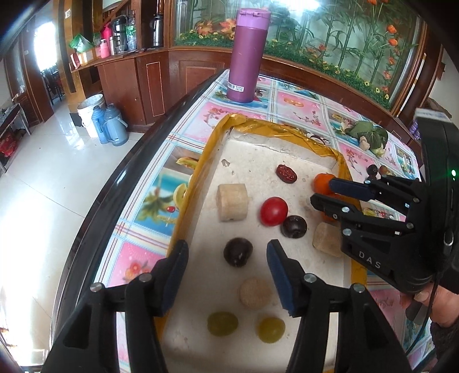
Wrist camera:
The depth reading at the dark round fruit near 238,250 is 15 centimeters.
